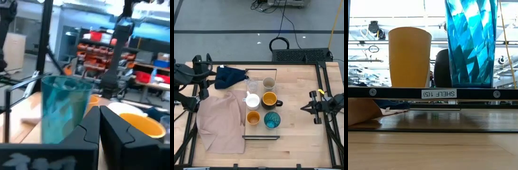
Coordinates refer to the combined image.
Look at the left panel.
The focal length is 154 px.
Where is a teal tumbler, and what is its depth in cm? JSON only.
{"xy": [66, 108], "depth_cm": 23.8}
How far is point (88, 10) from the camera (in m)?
4.71
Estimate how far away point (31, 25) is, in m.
4.45
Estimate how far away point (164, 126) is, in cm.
38.3
